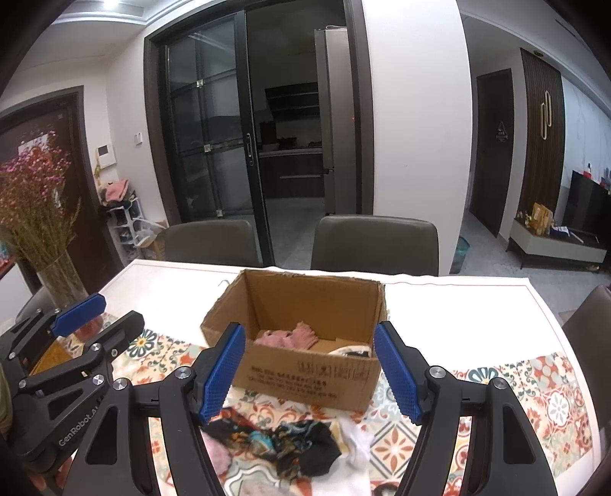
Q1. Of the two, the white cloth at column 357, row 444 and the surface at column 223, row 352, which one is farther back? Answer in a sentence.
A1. Comparing how far the white cloth at column 357, row 444 and the surface at column 223, row 352 are from the camera, the farther is the white cloth at column 357, row 444.

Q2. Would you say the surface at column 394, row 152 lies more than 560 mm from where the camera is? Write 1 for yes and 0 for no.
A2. 1

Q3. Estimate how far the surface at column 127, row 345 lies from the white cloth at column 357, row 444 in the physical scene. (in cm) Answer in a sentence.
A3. A string stretched from the white cloth at column 357, row 444 to the surface at column 127, row 345 would measure 27.8 cm.

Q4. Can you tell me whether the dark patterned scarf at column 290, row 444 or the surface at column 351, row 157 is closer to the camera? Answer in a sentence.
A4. Checking the dark patterned scarf at column 290, row 444 against the surface at column 351, row 157, the one with less depth is the dark patterned scarf at column 290, row 444.

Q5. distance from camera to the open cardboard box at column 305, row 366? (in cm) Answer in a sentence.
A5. The open cardboard box at column 305, row 366 sits 25.1 cm from the camera.

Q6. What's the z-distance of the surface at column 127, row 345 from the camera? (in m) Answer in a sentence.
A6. The estimated depth of the surface at column 127, row 345 from the camera is 0.108 m.

